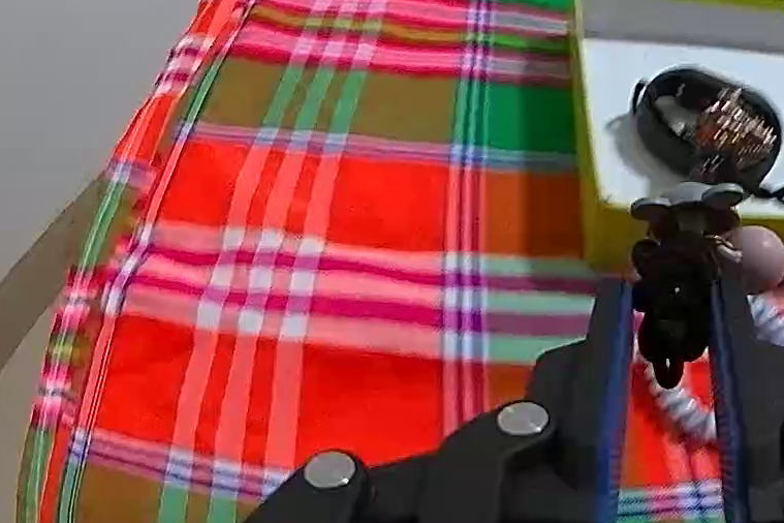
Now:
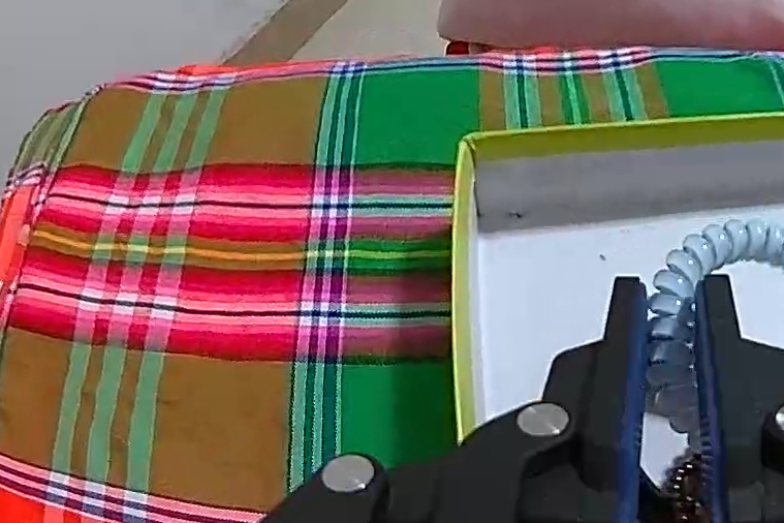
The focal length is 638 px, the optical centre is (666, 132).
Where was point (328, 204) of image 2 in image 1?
[481, 15]
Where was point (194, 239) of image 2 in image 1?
[389, 22]
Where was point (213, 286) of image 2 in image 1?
[404, 44]
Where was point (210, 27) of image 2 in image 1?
out of view
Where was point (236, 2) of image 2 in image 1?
out of view
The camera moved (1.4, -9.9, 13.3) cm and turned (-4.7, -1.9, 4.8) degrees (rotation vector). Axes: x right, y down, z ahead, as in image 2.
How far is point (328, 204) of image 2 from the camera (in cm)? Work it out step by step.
Same point in image 1: (481, 15)
Lens distortion: too large to triangulate
Depth ≈ 17.5 cm
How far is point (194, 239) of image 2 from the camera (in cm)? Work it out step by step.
Same point in image 1: (389, 22)
Lens distortion: too large to triangulate
Depth ≈ 15.5 cm
